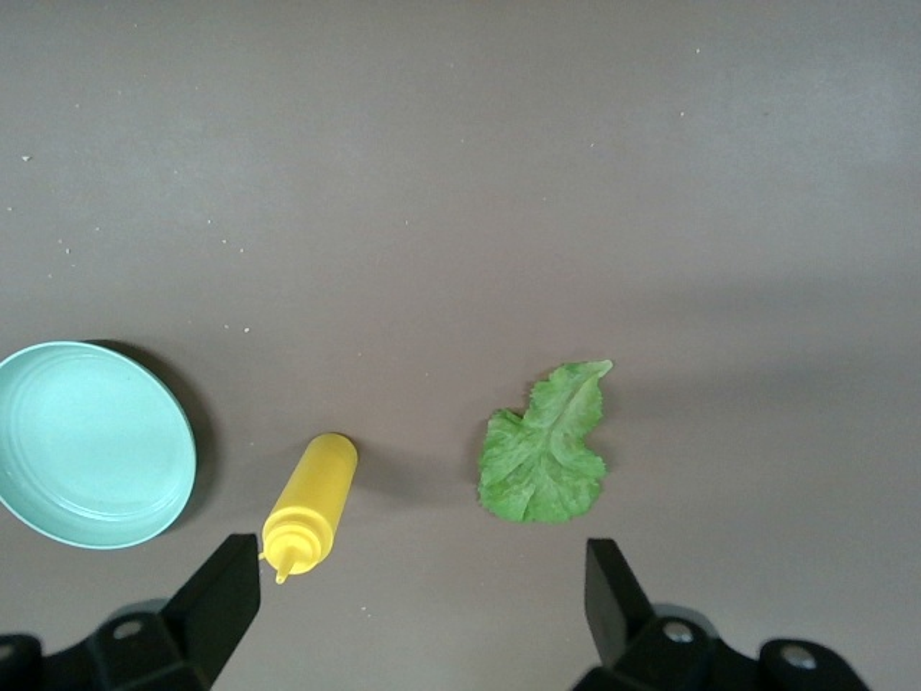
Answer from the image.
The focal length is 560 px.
**Question:** To keep a tool well away from the yellow squeeze bottle at [298, 531], on which side of the lettuce leaf should it wait, right or left in the image?
**Answer:** right

**Question:** If the aim is to nudge the lettuce leaf so it ends up nearer the yellow squeeze bottle at [298, 531], should the gripper contact the lettuce leaf on its left or right side from the camera's perspective?
**Answer:** right

